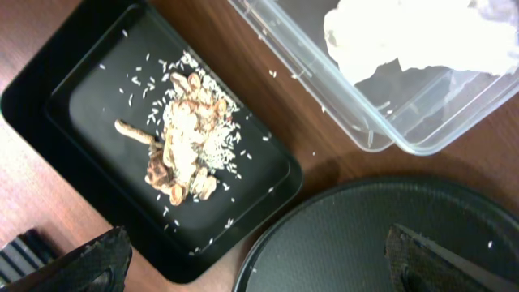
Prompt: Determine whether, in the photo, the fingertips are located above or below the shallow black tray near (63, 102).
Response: In the photo, the fingertips are below the shallow black tray near (63, 102).

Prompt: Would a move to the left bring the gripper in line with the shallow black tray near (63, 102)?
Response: Yes

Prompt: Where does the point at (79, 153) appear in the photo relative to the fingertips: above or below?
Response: The point at (79, 153) appears above the fingertips in the photo.

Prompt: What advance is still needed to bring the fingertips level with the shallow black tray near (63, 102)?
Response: 8.4 in from the fingertips.

